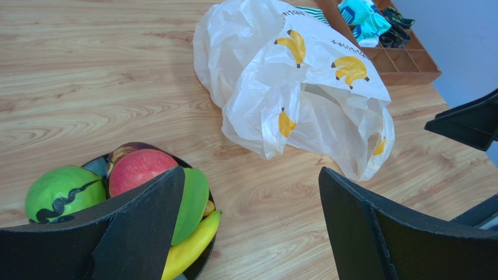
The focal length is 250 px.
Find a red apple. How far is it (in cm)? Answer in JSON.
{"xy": [146, 162], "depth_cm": 26.5}
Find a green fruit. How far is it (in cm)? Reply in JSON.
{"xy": [68, 189], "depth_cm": 27.4}
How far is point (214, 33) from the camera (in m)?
0.402
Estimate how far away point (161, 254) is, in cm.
11.4
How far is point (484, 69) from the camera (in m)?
0.681
